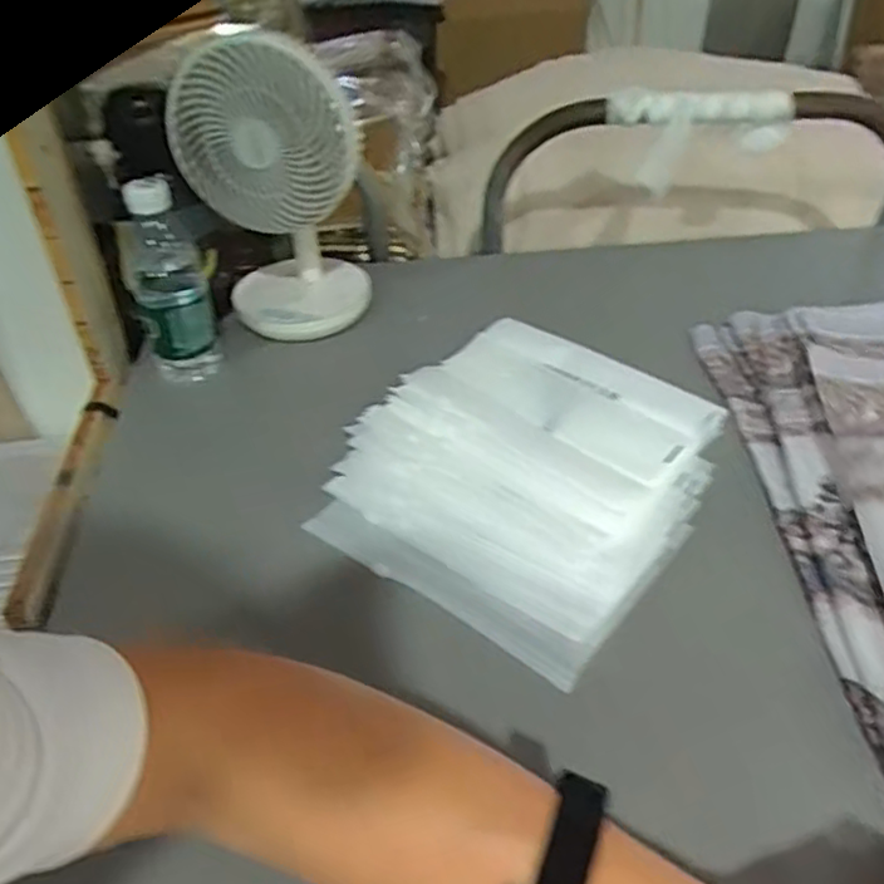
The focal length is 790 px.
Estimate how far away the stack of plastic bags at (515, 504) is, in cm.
60.5
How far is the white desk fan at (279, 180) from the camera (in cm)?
71.4
